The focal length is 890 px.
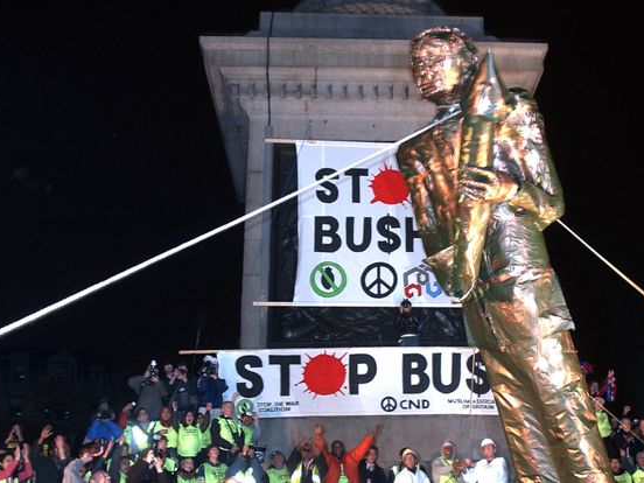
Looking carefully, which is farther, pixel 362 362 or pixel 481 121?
pixel 362 362

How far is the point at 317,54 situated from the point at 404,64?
1282 mm

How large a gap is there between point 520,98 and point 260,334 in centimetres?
848

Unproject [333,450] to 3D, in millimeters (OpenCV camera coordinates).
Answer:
(138, 2589, 10948)

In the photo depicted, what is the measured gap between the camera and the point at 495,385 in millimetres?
4124

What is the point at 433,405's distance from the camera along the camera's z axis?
11.8 m

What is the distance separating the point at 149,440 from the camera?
11121 mm

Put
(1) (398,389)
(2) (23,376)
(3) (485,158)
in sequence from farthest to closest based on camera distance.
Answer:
(2) (23,376) → (1) (398,389) → (3) (485,158)

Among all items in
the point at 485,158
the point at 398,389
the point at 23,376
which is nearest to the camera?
the point at 485,158

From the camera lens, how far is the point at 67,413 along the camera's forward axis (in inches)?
2719

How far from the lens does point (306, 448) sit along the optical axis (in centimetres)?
1085

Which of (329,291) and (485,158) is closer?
(485,158)

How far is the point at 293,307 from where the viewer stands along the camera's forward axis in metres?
12.4

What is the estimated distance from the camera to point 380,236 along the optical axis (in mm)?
12742

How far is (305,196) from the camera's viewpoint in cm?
1297

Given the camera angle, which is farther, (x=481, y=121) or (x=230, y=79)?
(x=230, y=79)

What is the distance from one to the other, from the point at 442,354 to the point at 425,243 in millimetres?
7929

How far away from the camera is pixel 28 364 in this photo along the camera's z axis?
7107cm

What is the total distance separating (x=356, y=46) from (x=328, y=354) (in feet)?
14.8

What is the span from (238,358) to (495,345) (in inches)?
323

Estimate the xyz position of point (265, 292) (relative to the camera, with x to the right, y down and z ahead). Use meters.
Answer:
(-0.80, 0.72, 12.59)

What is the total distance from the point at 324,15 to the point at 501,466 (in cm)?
745

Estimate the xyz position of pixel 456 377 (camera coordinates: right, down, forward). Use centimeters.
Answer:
(183, 184, 1195)
